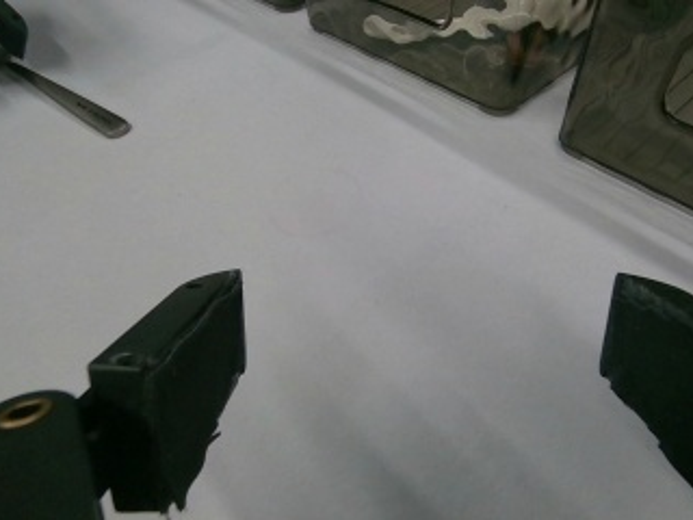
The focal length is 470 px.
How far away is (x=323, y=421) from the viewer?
13.4 cm

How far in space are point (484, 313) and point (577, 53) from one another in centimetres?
15.6

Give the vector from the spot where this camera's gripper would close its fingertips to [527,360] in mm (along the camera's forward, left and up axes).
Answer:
(26, -38, -24)

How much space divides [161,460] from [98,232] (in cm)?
15.6

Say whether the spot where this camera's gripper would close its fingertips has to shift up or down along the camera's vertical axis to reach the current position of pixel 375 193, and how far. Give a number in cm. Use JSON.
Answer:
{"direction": "up", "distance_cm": 3.3}

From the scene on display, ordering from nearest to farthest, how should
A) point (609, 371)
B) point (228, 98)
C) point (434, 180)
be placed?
point (609, 371) < point (434, 180) < point (228, 98)

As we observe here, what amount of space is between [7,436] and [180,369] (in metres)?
0.021

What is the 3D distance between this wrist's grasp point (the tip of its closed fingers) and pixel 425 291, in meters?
0.048

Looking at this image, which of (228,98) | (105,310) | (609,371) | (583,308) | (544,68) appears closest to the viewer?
(609,371)

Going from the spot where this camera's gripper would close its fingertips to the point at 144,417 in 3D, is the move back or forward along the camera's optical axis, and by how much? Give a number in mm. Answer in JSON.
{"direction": "back", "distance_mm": 48}

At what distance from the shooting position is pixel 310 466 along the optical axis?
127 millimetres

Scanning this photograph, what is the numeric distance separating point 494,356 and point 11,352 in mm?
159

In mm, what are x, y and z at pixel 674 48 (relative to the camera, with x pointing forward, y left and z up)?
(141, -103, 67)

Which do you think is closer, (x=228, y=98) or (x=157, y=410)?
(x=157, y=410)

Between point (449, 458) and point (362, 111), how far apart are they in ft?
0.539

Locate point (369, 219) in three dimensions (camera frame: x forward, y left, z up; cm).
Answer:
(18.2, -0.9, 1.5)

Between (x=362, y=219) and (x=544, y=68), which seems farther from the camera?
(x=544, y=68)

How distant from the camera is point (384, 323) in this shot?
5.99 inches

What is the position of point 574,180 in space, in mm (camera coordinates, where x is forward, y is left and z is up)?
(181, -91, 31)

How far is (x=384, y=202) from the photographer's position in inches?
7.35

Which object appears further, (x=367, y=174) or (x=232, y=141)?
(x=232, y=141)

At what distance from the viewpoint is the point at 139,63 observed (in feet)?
0.935

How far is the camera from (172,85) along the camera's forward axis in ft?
0.870

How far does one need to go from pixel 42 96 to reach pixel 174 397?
0.906 ft

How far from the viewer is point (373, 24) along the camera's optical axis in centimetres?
24.2

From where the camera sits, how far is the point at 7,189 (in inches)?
8.75

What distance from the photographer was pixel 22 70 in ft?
0.949
